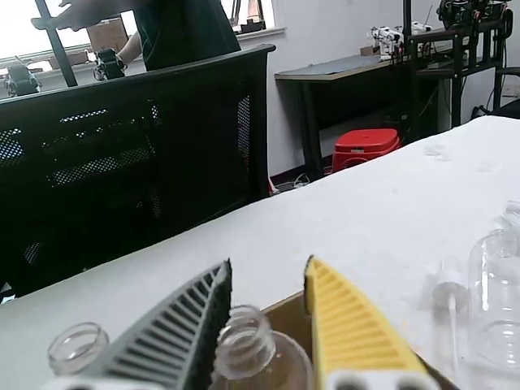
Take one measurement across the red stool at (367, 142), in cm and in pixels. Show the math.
Real size ≈ 31.7 cm
Opposite edges: (333, 154), (397, 133)
Size in pixels = √((397 − 333)² + (154 − 133)²) = 67 px
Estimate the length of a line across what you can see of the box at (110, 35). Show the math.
Real size ≈ 18.4 cm
Opposite edges: (91, 42), (126, 31)
Size in pixels = √((126 − 91)² + (42 − 31)²) = 37 px
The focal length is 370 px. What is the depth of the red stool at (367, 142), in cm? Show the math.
Distance = focal length × real size ÷ size in pixels = 370 × 31.7 ÷ 67 = 175.1 cm
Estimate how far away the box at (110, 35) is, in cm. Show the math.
Distance = focal length × real size ÷ size in pixels = 370 × 18.4 ÷ 37 = 184.0 cm
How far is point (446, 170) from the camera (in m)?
0.47
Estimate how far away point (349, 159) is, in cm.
170.1
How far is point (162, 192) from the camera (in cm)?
56.4
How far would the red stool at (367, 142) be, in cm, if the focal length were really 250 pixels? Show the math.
Distance = focal length × real size ÷ size in pixels = 250 × 31.7 ÷ 67 = 118.3 cm
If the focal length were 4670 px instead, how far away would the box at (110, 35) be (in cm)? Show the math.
Distance = focal length × real size ÷ size in pixels = 4670 × 18.4 ÷ 37 = 2322.4 cm
